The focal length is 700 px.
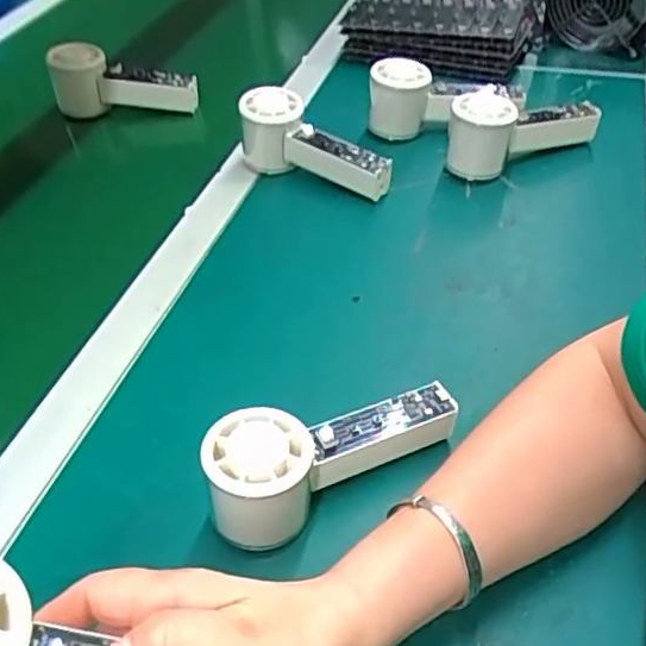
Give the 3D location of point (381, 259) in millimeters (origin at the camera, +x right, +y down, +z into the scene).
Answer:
(48, -51, 572)

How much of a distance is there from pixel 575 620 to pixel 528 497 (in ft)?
0.246

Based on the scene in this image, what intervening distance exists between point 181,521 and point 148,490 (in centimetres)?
3.1

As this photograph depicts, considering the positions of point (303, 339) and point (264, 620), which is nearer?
point (264, 620)

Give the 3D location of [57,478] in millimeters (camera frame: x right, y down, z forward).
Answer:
(-161, 95, 428)

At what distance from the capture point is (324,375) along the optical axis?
47.9 cm

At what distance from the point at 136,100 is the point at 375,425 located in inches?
21.36

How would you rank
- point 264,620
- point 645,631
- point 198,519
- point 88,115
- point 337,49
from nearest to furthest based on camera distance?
point 264,620 < point 645,631 < point 198,519 < point 88,115 < point 337,49

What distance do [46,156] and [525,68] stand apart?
843 mm

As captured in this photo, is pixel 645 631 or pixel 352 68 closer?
pixel 645 631

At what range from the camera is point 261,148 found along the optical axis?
0.652 meters

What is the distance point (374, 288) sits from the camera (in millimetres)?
544

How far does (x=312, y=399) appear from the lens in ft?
1.513

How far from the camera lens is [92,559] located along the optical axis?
391mm

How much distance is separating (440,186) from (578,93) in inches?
9.79

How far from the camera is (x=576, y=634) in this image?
0.338 meters

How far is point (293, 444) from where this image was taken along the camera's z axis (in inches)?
14.40

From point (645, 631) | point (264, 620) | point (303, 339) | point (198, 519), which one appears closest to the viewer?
point (264, 620)

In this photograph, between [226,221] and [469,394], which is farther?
[226,221]

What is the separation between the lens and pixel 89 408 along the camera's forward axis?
46.8 cm

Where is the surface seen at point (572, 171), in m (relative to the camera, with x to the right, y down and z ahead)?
(0.236, -0.142, 0.661)

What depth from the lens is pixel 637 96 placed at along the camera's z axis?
2.449 feet
